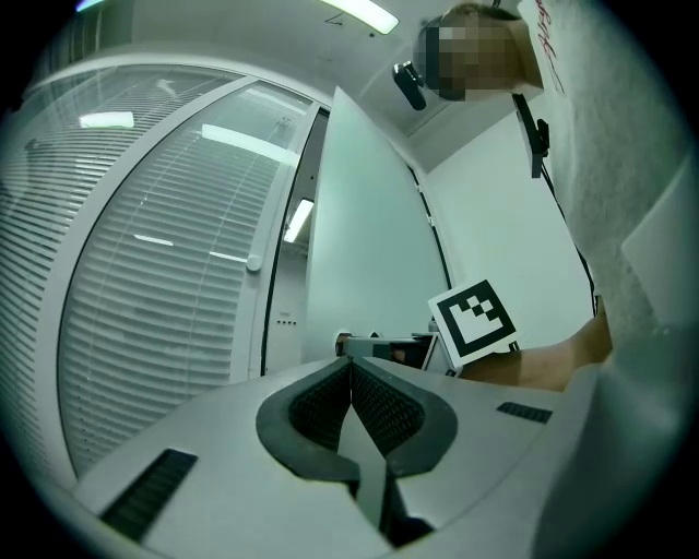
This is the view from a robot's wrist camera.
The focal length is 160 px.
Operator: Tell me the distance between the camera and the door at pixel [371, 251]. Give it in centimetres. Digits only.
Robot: 55.0
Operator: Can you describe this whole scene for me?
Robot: This is a wide, fisheye view of an indoor room, with a dark two-jawed gripper at the bottom. On the left are glass panels with horizontal blinds, and a tall pale panel stands near the middle under bright ceiling lights. On the right is a person with a blurred face, and a square black-and-white marker is visible near an arm.
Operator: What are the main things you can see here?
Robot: Gripper jaws, a black-and-white square marker, window blinds, a pale panel, ceiling lights and a person.
